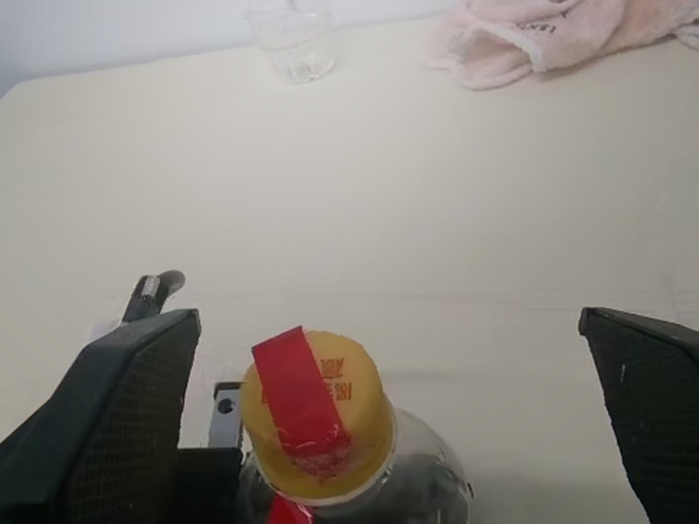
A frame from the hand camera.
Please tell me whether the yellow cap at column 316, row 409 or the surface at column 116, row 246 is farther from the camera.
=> The surface at column 116, row 246
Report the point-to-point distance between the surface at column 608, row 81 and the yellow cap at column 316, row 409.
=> 432 mm
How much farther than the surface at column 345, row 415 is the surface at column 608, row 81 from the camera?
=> 343 mm
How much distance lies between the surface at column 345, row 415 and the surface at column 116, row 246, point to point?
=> 402 mm
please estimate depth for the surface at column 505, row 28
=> 459 mm
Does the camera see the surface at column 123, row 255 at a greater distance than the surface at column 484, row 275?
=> Yes
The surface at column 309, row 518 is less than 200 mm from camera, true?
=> Yes
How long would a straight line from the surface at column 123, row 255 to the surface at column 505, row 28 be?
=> 354 mm
